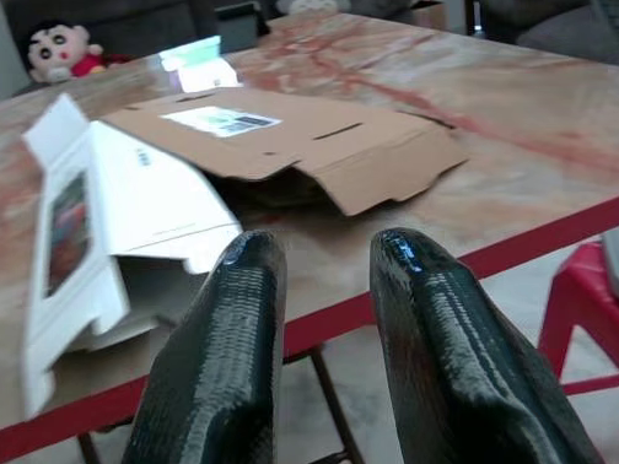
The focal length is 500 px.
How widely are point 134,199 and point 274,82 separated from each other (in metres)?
0.33

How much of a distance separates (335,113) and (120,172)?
0.15 metres

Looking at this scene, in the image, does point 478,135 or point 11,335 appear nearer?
point 11,335

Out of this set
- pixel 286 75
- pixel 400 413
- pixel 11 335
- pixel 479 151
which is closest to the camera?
pixel 400 413

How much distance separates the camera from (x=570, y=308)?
65.7cm

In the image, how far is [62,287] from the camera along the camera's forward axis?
23.6 cm

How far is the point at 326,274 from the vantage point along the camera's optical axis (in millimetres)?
241

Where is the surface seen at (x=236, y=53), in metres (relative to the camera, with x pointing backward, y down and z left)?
(-0.777, -0.284, 0.117)

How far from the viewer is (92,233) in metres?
0.25

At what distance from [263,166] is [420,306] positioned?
0.21m

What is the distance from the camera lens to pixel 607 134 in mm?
301

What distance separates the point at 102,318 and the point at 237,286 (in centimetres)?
14.1

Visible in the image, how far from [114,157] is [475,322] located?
1.030ft

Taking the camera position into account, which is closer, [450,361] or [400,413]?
[450,361]

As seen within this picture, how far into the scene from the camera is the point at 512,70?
42.5 centimetres

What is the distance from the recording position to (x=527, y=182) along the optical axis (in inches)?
10.80

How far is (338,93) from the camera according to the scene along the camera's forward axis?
47.1cm

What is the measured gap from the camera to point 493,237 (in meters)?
0.24

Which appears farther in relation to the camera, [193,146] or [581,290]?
[581,290]

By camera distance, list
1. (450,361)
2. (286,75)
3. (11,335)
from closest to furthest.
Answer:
1. (450,361)
2. (11,335)
3. (286,75)

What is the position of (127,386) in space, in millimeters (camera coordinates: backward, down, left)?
(-205, 63, 75)

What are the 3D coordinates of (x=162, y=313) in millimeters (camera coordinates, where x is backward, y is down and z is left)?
(-214, 35, 63)

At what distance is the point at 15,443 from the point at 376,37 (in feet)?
1.94
